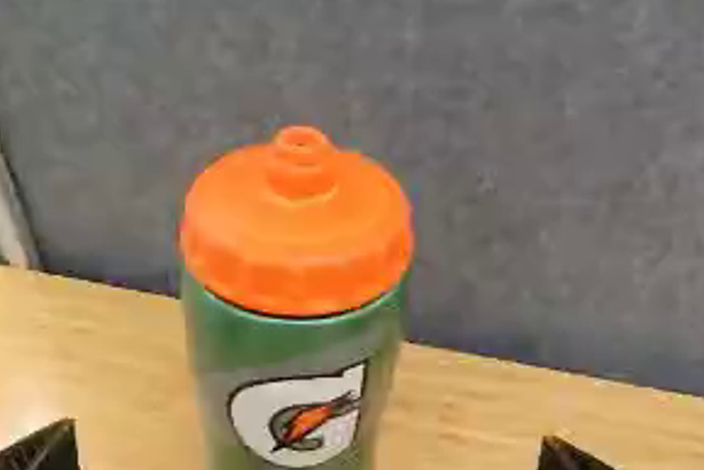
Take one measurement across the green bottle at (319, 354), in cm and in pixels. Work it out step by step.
Actual span ≈ 6.6 cm
Edge pixels: (191, 354), (395, 354)
Span in the image = 395 - 191 = 204 px
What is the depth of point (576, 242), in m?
0.358
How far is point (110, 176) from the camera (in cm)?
40.6
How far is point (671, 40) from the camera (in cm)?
27.7
